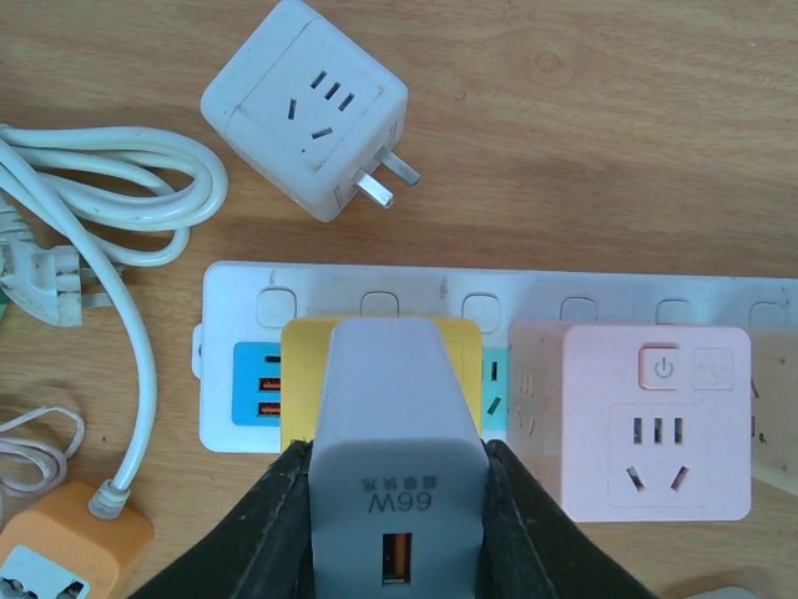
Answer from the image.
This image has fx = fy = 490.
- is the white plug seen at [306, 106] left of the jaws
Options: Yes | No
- Yes
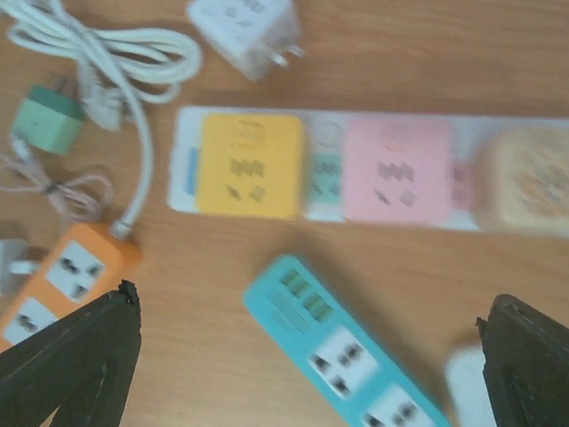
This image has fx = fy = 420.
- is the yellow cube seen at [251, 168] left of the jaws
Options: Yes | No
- Yes
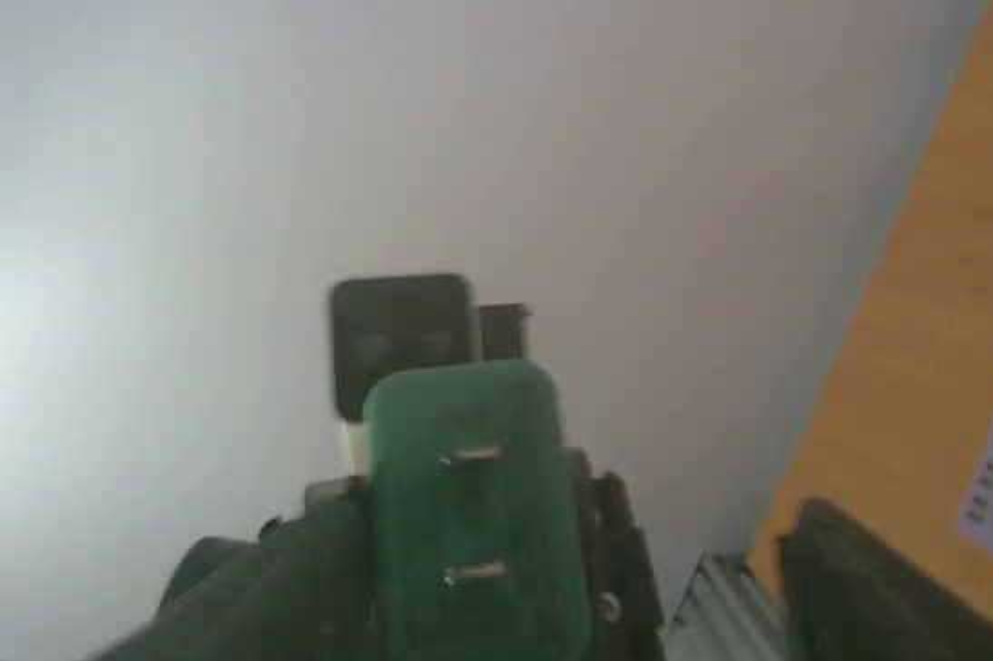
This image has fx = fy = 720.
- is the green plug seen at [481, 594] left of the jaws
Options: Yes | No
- Yes
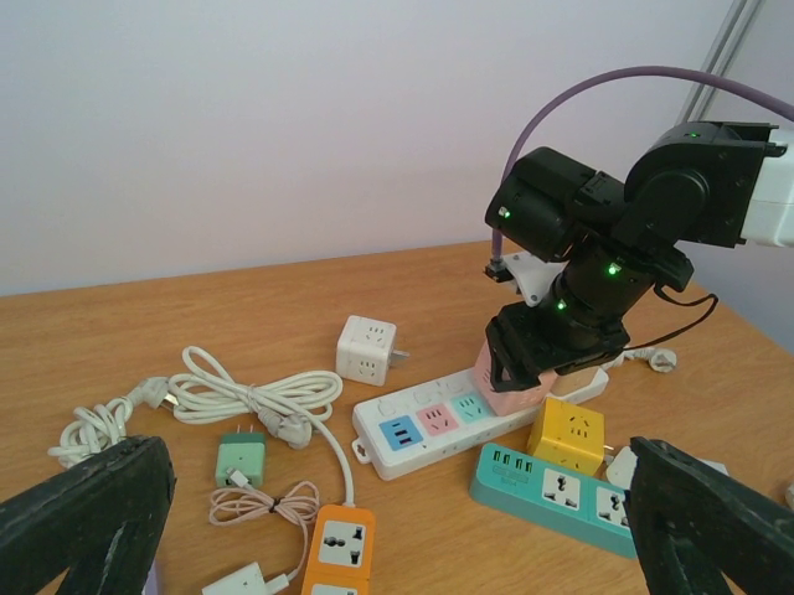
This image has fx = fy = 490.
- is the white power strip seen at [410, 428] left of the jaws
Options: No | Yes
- No
